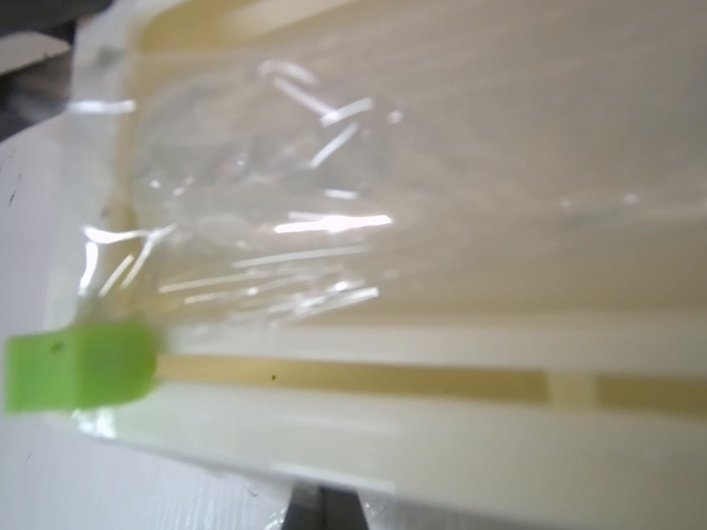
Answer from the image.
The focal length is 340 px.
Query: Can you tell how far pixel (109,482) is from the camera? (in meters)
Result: It's 0.133 meters away.
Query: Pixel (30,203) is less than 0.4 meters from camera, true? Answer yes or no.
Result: yes
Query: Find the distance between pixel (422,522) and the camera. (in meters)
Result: It's about 0.102 meters away.
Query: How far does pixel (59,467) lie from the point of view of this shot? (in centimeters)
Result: Close to 14.3 centimeters.
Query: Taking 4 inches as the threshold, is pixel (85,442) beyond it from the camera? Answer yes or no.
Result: yes
